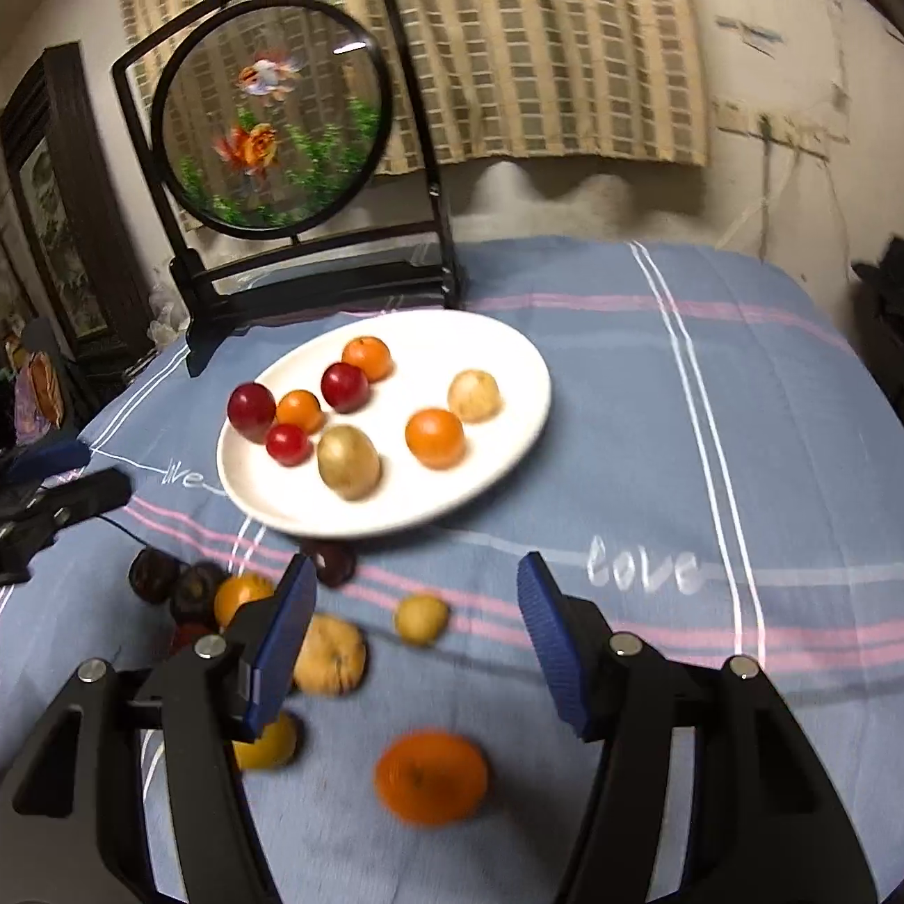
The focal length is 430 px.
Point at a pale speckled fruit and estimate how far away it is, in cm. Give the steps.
Location: (422, 616)
Opposite edges: (395, 611), (445, 627)
Apparent span = √((445 − 395)² + (627 − 611)²) = 52 px
Real span ≈ 2.6 cm
Depth = focal length × real span / apparent span = 430 × 2.6 / 52 = 21.5 cm
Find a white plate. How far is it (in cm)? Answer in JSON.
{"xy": [433, 346], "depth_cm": 37.9}
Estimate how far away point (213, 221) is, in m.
0.416
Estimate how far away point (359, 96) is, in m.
0.306
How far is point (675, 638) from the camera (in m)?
0.169
